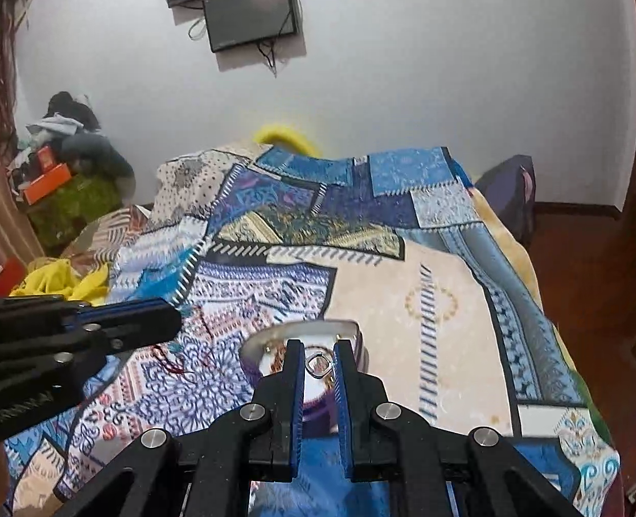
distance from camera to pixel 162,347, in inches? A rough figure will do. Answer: 11
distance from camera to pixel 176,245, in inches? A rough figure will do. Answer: 22
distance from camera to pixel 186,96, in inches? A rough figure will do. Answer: 52
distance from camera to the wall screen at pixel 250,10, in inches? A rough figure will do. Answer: 40
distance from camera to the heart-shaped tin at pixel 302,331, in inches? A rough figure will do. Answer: 10
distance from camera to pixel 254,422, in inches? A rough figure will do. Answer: 3
